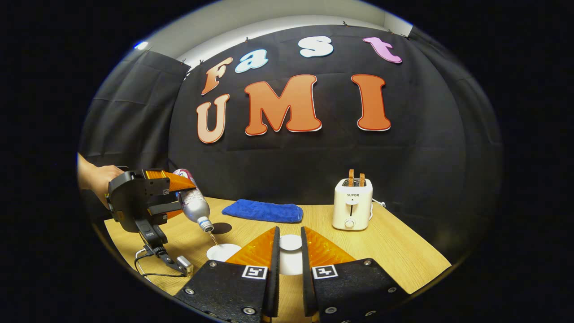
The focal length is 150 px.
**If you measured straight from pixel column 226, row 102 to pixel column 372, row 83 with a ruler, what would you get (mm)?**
Around 780 mm, point to point.

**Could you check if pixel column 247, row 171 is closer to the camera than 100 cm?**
Yes.

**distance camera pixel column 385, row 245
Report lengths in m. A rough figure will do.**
It's 0.26 m away.

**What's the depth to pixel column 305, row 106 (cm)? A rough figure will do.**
57 cm, roughly.

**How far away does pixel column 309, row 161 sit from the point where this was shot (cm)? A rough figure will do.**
Around 61 cm.

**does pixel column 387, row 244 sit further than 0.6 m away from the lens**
No.

